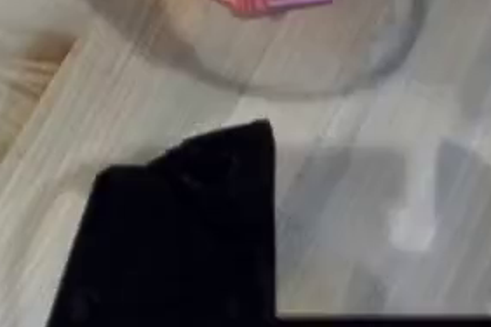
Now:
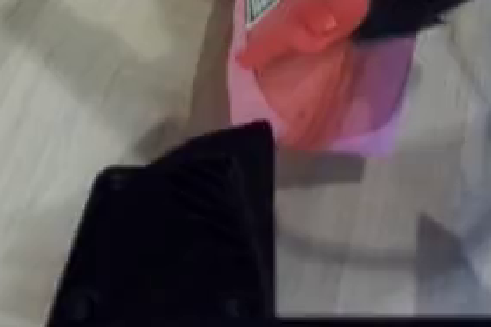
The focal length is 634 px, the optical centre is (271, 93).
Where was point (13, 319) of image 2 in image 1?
out of view
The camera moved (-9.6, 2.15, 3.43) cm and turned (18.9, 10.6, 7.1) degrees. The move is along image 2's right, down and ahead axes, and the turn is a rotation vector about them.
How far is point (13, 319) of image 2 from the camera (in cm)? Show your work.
Match in image 1: out of view, so can't triangulate
Estimated depth ≈ 24.9 cm
